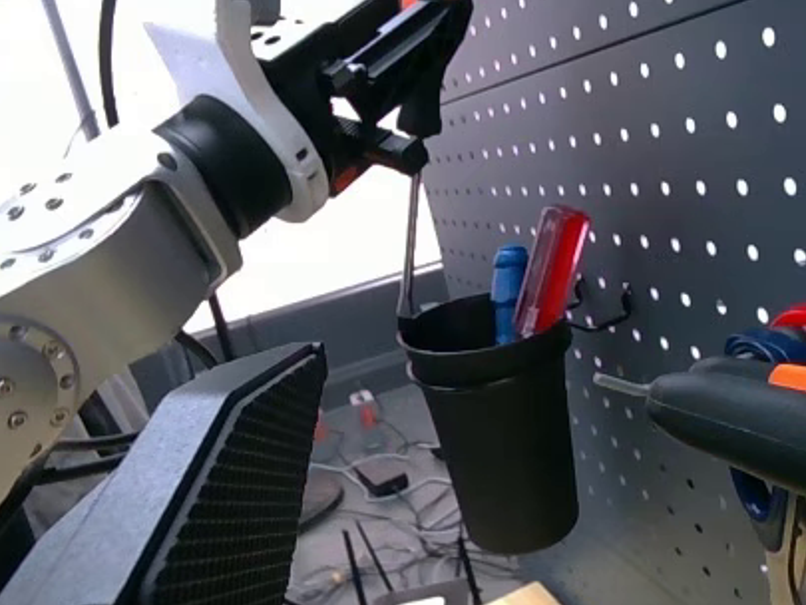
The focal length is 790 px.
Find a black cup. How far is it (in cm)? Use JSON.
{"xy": [494, 395], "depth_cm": 34.1}
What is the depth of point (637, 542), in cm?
44.7
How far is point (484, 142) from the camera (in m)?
0.483
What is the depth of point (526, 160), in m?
0.434
